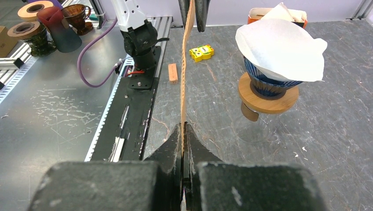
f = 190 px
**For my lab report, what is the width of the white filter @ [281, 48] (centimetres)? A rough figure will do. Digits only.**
8

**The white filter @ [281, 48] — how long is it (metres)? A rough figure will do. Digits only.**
0.13

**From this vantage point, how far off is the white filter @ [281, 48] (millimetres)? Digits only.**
243

